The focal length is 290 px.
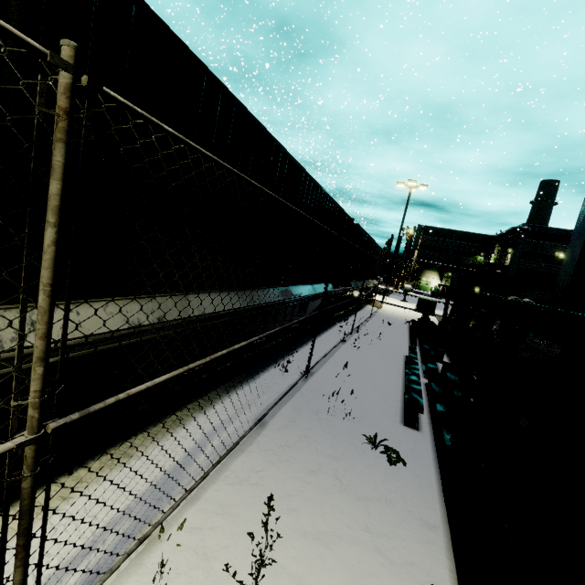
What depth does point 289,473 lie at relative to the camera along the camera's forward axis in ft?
11.4

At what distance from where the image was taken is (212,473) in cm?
319

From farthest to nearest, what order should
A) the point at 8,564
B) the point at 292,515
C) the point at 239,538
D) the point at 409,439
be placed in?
the point at 409,439, the point at 292,515, the point at 239,538, the point at 8,564

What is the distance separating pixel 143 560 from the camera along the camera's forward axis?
7.46 feet

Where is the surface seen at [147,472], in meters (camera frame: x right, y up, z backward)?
(-1.44, -1.79, -2.92)

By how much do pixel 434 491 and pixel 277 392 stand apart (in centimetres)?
265

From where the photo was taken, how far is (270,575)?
7.75 feet

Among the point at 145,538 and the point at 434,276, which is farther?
the point at 434,276

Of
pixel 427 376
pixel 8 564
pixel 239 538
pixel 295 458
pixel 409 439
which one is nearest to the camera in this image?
pixel 8 564

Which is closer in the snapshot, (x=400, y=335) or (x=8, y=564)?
(x=8, y=564)

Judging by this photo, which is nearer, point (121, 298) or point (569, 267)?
point (121, 298)

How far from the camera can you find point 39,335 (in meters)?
1.27

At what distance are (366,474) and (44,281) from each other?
3.99 meters

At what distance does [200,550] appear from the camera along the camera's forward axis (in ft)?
8.02

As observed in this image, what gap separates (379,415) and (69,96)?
5.77 meters

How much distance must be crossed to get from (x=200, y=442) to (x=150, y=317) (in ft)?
5.54

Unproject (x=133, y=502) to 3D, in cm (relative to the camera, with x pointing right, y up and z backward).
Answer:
(-141, -186, -259)

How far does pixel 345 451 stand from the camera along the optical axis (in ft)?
13.6

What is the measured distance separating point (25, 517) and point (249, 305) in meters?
3.41

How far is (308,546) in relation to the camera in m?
2.67

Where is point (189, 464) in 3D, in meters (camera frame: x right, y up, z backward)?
(-1.12, -1.87, -3.18)

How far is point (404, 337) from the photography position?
1266 centimetres

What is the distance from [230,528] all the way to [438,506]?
8.04 ft
